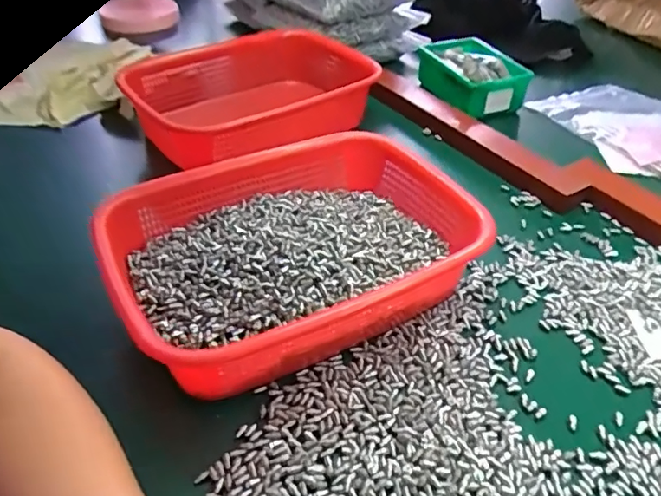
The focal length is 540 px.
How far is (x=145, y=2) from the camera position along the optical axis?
3.049ft

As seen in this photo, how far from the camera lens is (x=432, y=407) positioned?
0.374 metres

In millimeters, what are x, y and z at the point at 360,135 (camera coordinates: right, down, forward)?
(30, -110, 529)

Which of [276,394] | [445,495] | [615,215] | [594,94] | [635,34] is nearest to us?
[445,495]

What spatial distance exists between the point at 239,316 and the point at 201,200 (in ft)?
0.457

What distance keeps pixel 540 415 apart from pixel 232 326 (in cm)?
22.5

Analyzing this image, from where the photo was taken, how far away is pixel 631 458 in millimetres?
350

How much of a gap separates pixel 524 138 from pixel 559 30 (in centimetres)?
26.1

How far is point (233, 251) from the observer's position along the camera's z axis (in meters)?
0.432

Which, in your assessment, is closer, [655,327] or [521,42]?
[655,327]

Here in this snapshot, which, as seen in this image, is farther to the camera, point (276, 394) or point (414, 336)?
point (414, 336)

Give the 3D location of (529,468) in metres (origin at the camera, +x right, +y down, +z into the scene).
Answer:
(0.127, 0.140, 0.343)

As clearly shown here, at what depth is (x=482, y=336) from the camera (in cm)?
42.9

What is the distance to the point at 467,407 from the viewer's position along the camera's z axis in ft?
1.232

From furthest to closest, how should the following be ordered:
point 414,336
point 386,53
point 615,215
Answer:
point 386,53 → point 615,215 → point 414,336

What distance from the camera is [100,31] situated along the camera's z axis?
94.3 cm

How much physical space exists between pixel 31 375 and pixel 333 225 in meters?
0.253

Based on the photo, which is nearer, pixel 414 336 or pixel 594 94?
pixel 414 336

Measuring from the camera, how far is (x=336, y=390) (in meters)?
0.384

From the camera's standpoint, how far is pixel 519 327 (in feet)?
1.444

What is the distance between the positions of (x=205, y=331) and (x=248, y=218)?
119mm

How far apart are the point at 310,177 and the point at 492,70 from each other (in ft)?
1.202

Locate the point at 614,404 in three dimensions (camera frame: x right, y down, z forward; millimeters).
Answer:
(203, 112, 385)
